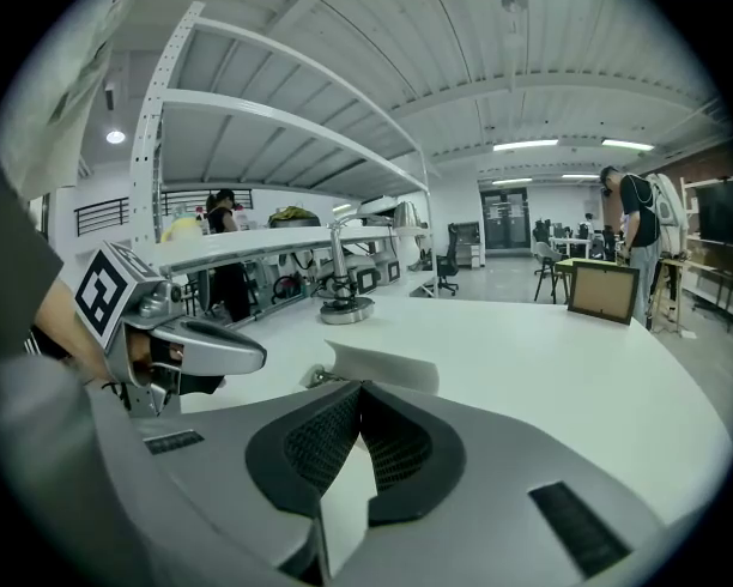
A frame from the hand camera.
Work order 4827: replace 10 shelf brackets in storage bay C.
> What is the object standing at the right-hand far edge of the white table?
A dark-edged rectangular frame
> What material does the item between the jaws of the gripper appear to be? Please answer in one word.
Paper
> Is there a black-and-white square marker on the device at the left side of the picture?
Yes, a black-and-white square marker is attached to the device on the left.
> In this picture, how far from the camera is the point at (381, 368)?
7.7 in
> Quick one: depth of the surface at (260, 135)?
19.2 in
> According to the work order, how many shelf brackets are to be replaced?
The work order specifies that 10 shelf brackets are to be replaced.
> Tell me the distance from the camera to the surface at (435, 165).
142.8 in
